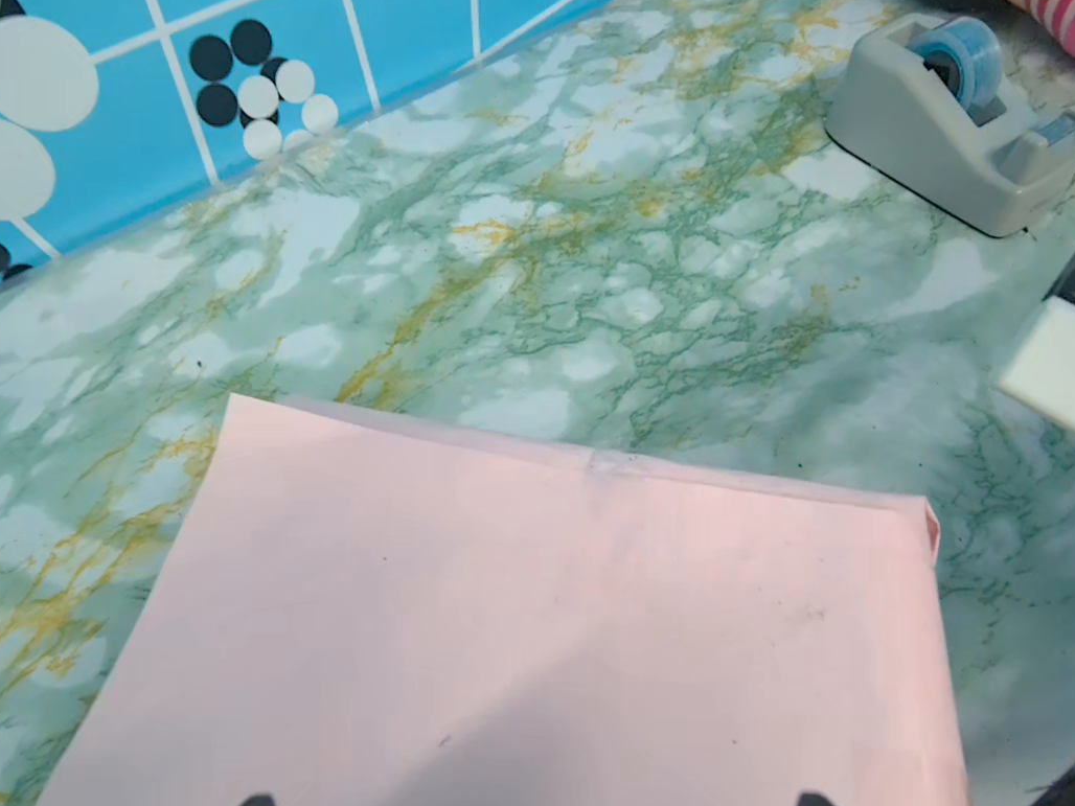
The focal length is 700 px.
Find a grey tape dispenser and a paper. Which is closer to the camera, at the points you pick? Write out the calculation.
Grey tape dispenser: pixel (929, 113), depth ≈ 34.5 cm
Paper: pixel (538, 662), depth ≈ 17.6 cm
Comparison: 17.6 < 34.5
Closer to the camera: paper
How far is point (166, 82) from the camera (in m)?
0.415
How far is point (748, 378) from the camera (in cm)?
31.3
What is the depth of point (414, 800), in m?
0.163
